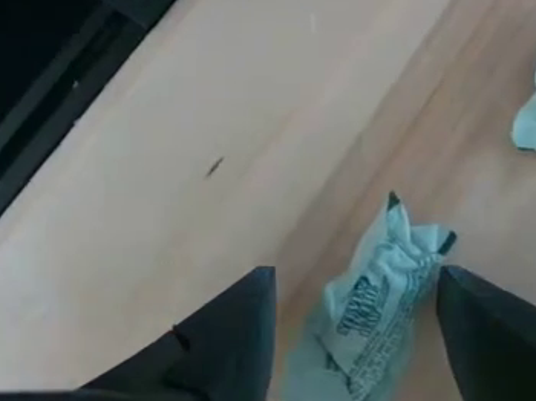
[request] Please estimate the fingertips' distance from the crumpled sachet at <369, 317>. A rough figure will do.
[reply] 1 centimetre.
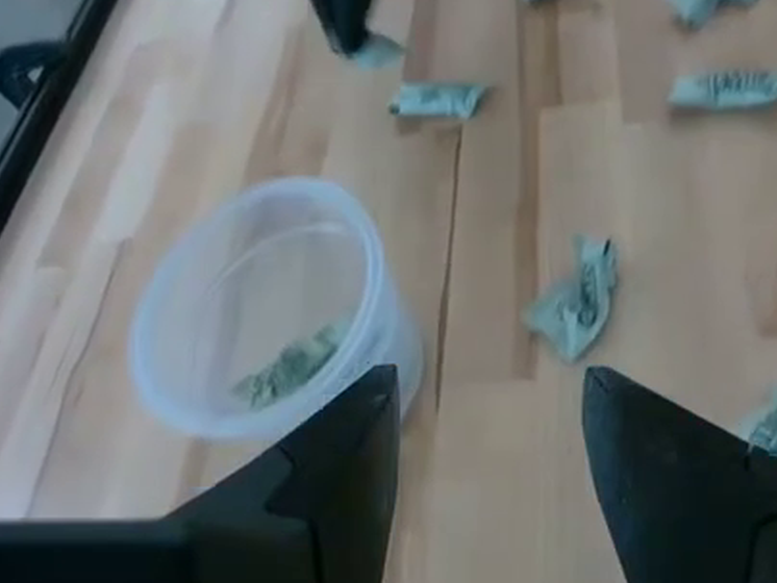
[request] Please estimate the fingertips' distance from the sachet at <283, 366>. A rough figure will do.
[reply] 19 centimetres.
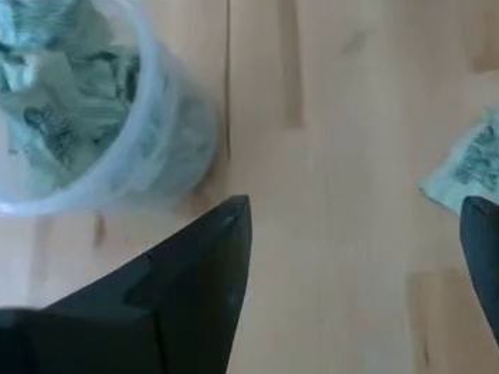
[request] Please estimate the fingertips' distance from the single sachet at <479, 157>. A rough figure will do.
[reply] 12 centimetres.
